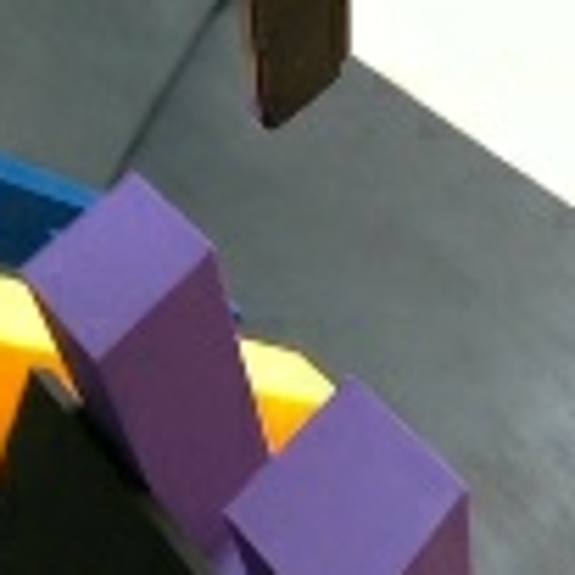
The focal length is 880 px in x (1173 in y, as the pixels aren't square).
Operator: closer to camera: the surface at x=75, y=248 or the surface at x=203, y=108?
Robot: The surface at x=75, y=248
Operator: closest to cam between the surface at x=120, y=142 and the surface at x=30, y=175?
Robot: The surface at x=30, y=175
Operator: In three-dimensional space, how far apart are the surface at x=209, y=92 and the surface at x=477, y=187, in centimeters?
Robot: 20.1 cm
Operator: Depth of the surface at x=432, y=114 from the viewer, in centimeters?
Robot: 58.4 cm
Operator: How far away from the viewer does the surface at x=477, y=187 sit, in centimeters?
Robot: 53.8 cm
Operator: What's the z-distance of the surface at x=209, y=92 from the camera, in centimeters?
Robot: 63.1 cm
